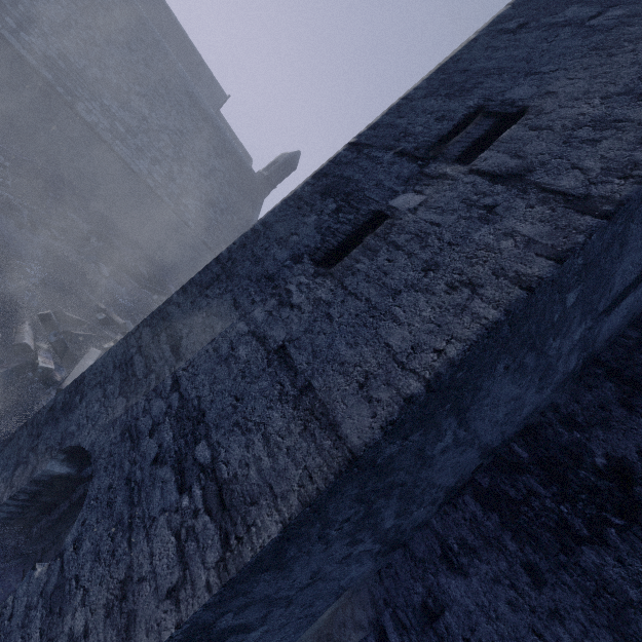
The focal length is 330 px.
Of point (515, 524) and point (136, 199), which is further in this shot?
point (136, 199)

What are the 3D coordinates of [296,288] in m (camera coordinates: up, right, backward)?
(0.33, -0.25, -3.28)

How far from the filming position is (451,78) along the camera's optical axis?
165 inches

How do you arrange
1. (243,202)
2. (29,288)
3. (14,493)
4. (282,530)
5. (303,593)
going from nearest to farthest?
1. (282,530)
2. (303,593)
3. (14,493)
4. (29,288)
5. (243,202)

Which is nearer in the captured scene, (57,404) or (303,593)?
(303,593)

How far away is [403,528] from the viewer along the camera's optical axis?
11.1 ft

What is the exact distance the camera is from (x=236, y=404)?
2.78m

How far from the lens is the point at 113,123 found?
16.5m

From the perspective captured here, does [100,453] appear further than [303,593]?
Yes

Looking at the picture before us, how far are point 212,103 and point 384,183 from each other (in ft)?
120

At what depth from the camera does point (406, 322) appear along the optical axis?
2450mm

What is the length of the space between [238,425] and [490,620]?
9.95 feet

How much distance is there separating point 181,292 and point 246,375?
2052mm

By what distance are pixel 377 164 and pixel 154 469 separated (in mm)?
3883

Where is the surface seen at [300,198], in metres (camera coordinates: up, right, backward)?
(1.60, -0.27, -4.27)

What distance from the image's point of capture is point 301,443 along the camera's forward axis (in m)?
2.29

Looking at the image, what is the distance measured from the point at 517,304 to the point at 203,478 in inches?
101

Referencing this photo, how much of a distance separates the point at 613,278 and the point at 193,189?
2210 centimetres

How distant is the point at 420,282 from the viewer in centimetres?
259

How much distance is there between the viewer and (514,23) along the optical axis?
4.24 m

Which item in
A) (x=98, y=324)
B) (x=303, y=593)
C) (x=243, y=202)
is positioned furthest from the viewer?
(x=243, y=202)

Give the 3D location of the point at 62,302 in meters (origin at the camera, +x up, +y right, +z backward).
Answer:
(0.47, -6.48, -8.23)

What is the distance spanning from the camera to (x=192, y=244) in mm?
20767
